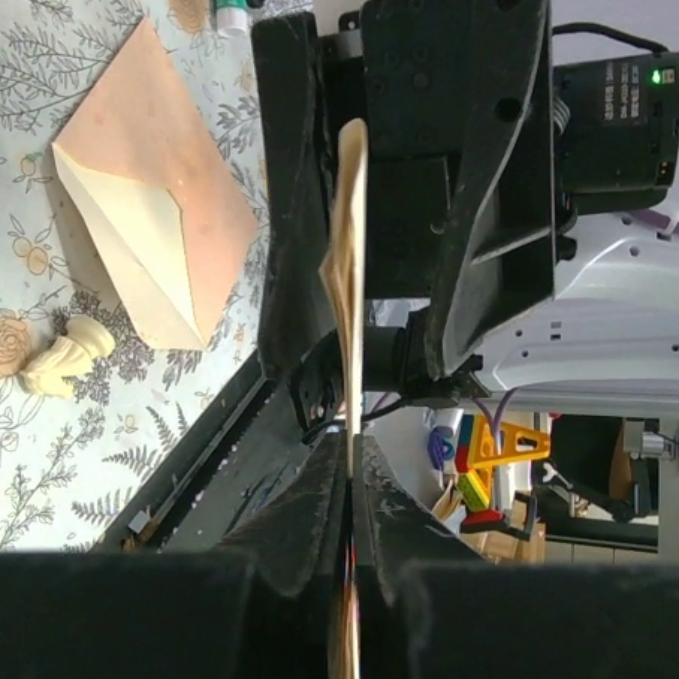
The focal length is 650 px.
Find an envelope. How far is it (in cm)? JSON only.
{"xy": [145, 175], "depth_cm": 36.0}
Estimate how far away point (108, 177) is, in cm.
33.3
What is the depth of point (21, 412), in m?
0.287
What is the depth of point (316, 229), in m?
0.199
